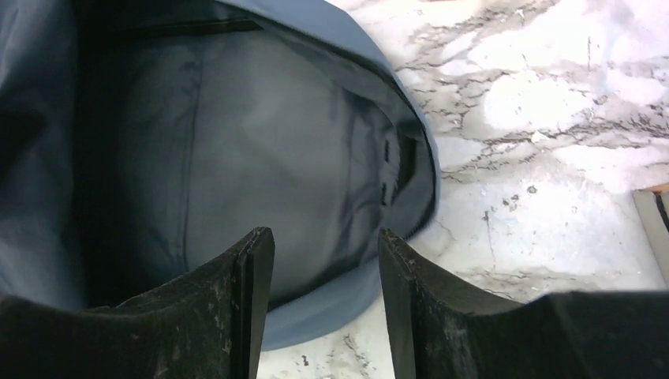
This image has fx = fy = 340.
(1) Guess how far pixel <205, 217> is from the lens. (Unit: inches) Leave out the unit.
Solution: 11.8
(2) Does pixel <239, 327> lie farther from the camera than pixel <116, 292>? (yes/no)
Solution: no
(3) What's the distance between pixel <146, 305> and pixel <239, 327> in inches? Leave out the unit.
Solution: 1.3
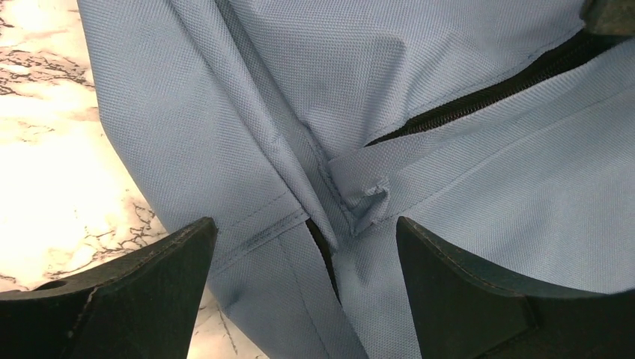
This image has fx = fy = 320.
(4) Guess how far pixel <381, 18> is from the lens. (Unit: inches) Leave out the unit.
Solution: 4.4
(5) What's the distance between pixel <190, 164> and pixel <492, 90> in inches? Leave out the unit.
Solution: 5.2
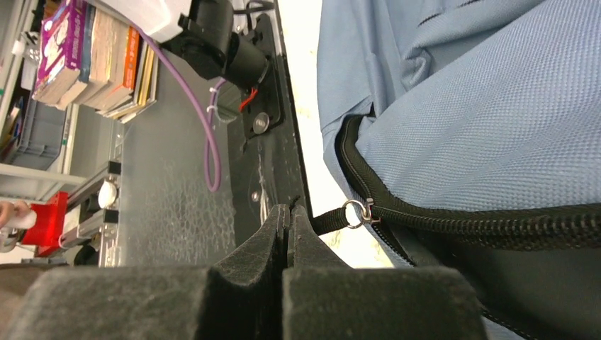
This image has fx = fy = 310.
(6) Guess how far pixel <319, 208> is from the lens. (Unit: inches) Leave out the unit.
Solution: 13.5
(7) What's the distance between pixel <79, 163> and pixel <113, 114> in inches? Leave out the unit.
Solution: 54.8
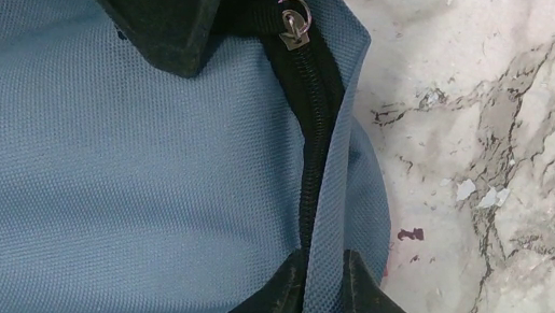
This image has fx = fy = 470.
(8) Guess how far pixel <332, 81> is from the lens. (Unit: inches) Leave out the unit.
Solution: 5.8
(9) What's the distance between pixel <267, 302> and pixel <443, 47> in inches? Leave out the unit.
Solution: 5.2
